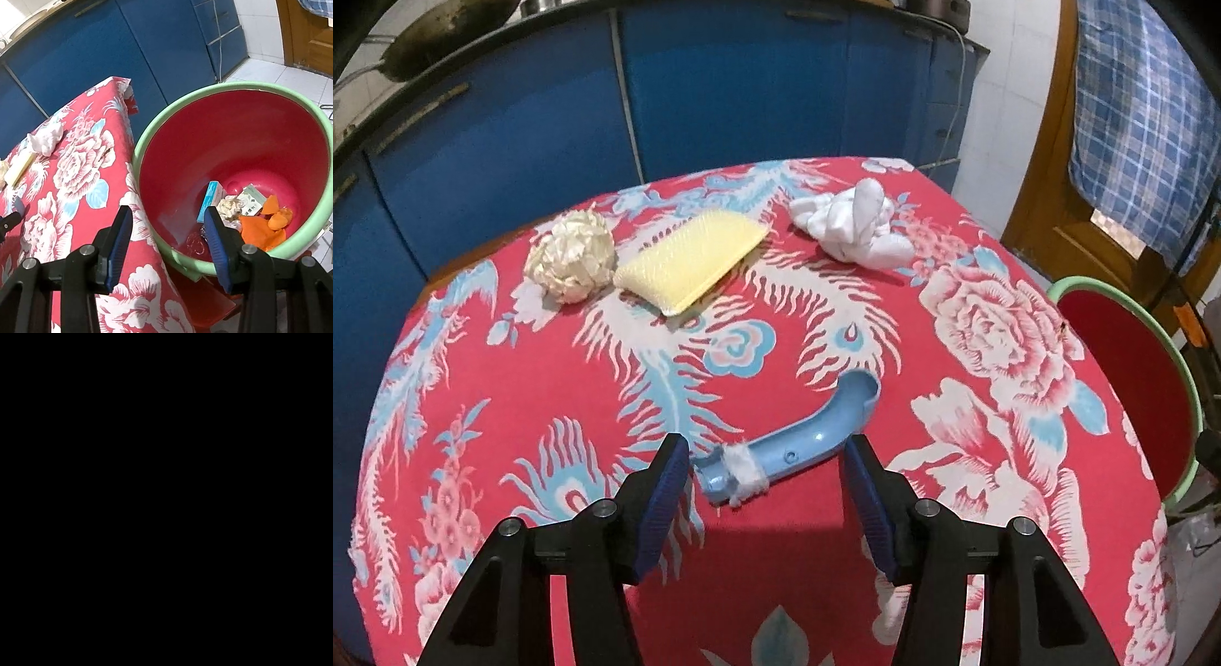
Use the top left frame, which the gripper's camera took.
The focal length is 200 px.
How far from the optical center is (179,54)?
0.876m

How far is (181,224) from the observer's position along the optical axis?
1.116ft

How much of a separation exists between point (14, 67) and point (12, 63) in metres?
0.016

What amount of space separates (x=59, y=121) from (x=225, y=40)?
3.550 ft

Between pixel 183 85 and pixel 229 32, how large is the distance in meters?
0.500

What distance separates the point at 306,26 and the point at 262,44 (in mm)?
379

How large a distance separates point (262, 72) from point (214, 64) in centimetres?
33.5

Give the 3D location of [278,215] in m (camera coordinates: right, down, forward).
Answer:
(0.212, 0.094, 0.336)

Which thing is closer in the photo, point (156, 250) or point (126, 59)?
point (156, 250)

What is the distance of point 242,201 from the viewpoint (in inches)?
15.27

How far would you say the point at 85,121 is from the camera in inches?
12.97

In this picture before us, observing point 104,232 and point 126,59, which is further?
point 126,59

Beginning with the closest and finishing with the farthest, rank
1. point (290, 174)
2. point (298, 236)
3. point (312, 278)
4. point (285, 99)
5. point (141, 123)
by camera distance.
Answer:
point (312, 278)
point (298, 236)
point (285, 99)
point (290, 174)
point (141, 123)

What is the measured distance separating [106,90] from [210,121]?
0.702 ft

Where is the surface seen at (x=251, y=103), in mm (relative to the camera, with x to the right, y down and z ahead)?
(123, -90, 265)

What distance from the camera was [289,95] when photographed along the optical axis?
7.96 inches

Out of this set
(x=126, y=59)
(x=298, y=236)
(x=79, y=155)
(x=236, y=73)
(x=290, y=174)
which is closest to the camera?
(x=298, y=236)

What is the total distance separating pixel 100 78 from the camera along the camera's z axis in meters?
0.704

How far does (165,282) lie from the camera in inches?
5.37

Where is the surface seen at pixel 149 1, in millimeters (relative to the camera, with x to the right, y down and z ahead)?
(-77, -691, 644)

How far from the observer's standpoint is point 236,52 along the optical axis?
1112 millimetres

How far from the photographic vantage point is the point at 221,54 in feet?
3.427

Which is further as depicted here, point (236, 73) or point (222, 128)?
point (236, 73)
